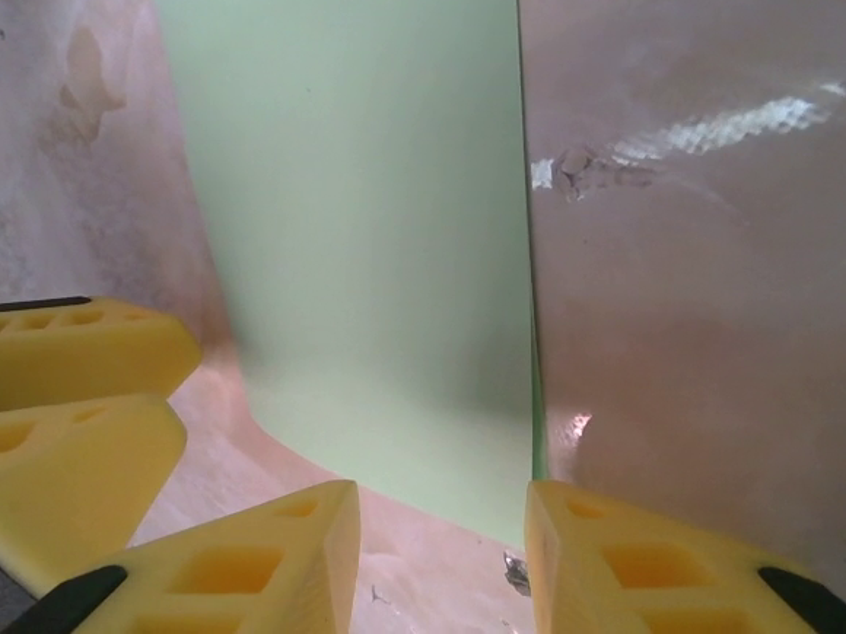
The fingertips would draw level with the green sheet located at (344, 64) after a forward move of 3.9 cm.
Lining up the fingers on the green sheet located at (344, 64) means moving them 1.7 cm to the left and 6.4 cm up.
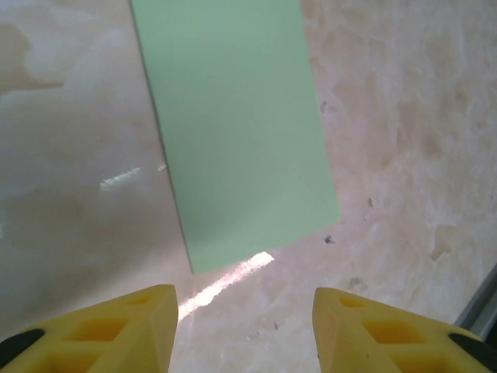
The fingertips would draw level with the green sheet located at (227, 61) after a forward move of 9.2 cm.
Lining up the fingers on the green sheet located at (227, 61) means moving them 1.0 cm to the left and 6.2 cm up.
